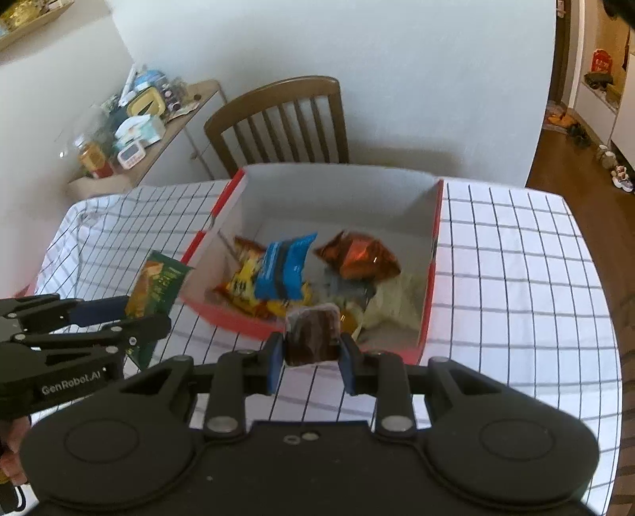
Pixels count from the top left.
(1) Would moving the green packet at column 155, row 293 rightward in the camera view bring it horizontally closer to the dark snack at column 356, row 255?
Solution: yes
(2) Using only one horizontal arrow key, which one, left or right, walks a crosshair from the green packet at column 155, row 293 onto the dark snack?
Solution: right
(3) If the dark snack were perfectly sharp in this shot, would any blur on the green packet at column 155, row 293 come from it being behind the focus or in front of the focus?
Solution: in front of the focus
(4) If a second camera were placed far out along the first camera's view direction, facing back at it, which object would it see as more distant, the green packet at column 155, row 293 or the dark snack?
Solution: the green packet
